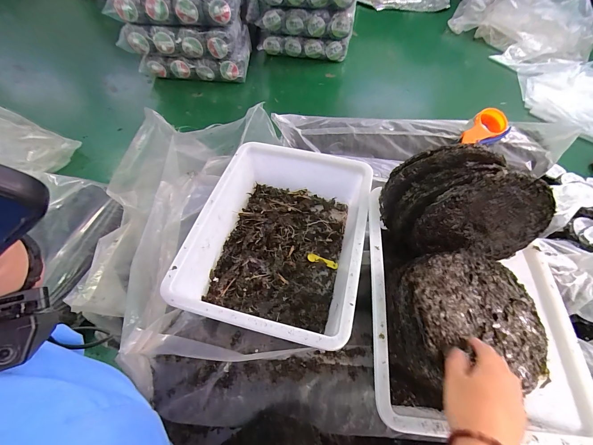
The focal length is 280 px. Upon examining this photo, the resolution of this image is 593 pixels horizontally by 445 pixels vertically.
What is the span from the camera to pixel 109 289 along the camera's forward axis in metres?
0.69

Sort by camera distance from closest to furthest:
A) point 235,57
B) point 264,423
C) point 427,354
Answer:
point 427,354
point 264,423
point 235,57

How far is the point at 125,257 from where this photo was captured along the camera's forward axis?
0.73 m

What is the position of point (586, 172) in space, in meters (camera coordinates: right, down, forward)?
(1.882, -0.325, 1.820)

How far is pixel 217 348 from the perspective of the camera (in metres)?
0.45

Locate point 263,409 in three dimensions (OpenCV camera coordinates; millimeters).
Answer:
(-53, 301, 451)

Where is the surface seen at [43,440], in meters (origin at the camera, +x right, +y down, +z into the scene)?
(-0.162, 0.140, 0.180)

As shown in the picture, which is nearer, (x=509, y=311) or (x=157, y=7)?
(x=509, y=311)

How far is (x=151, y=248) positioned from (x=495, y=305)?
682 mm

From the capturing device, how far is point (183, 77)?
6.227ft

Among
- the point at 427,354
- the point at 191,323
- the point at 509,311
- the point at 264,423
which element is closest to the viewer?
the point at 427,354

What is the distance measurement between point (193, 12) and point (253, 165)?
4.805ft

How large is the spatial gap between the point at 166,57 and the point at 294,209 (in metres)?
1.71

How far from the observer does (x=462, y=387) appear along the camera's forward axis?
0.922ft

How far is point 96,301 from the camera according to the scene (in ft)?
2.11

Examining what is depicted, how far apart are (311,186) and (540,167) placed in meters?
0.68

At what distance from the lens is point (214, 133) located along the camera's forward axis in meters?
0.86

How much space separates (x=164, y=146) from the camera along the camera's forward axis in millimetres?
956

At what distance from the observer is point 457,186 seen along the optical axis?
0.40 metres

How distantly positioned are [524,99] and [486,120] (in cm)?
197.0

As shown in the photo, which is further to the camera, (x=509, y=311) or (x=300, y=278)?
(x=300, y=278)

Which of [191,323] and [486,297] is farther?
[191,323]

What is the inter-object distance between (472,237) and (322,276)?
0.26 metres
